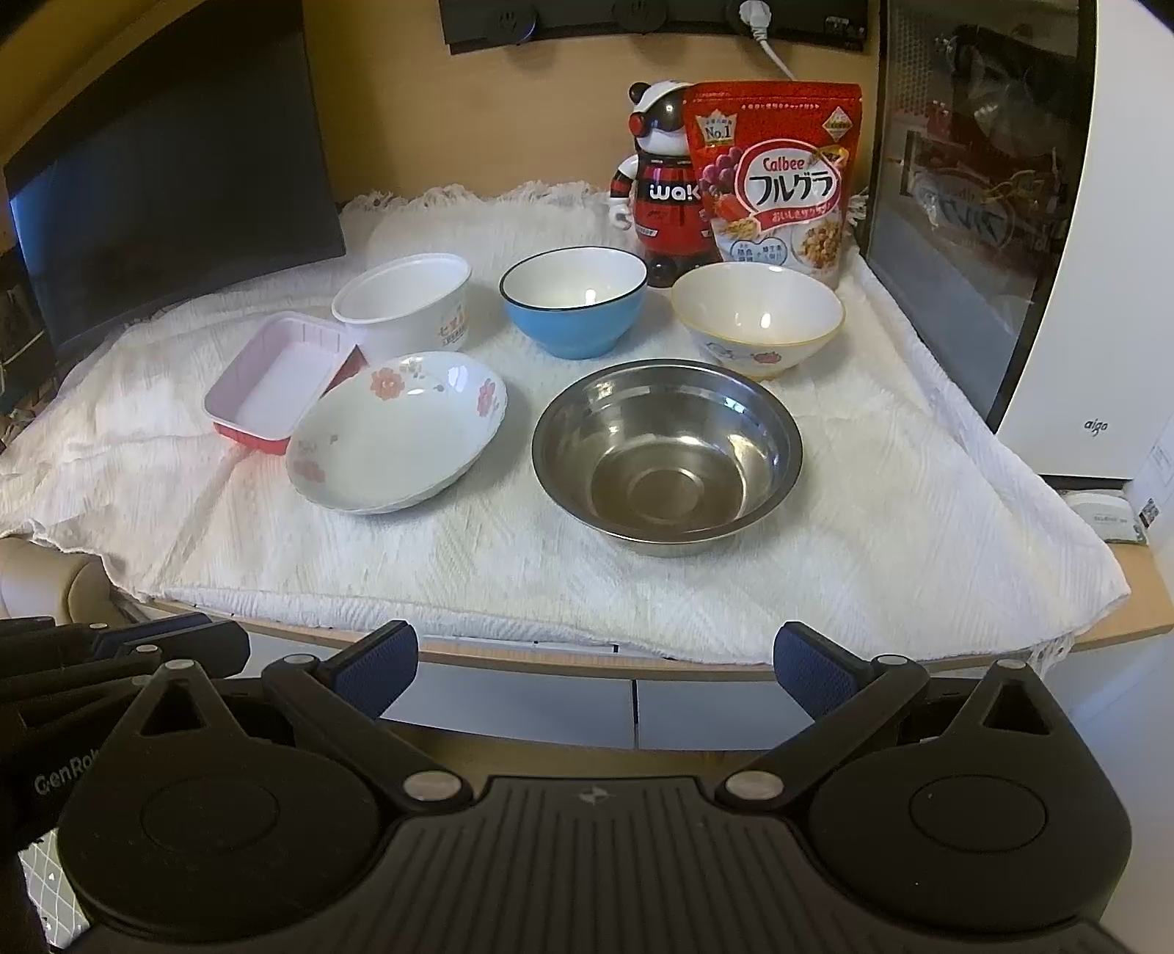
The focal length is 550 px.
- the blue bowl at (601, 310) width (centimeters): 12
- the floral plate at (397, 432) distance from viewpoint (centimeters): 45
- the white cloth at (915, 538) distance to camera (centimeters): 33
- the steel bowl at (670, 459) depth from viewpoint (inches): 16
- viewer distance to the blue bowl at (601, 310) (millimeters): 441
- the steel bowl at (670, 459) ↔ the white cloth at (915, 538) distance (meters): 0.19
